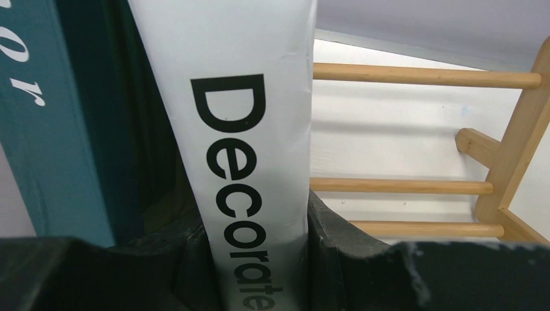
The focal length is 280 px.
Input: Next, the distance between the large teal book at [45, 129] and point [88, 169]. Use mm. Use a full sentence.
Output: distance from the large teal book at [45, 129] to point [88, 169] is roughly 16 mm
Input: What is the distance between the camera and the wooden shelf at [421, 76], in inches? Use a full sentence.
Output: The wooden shelf at [421, 76] lies at roughly 8.8 in from the camera.
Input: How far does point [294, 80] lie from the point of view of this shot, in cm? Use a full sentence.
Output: Point [294, 80] lies at roughly 6.4 cm from the camera.
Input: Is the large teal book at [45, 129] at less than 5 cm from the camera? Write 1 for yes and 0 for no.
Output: 0
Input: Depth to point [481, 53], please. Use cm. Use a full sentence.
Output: From where the picture was taken, point [481, 53] is about 43.0 cm away.
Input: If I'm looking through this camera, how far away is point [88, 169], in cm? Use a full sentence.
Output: Relative to the camera, point [88, 169] sits at a depth of 8.7 cm.
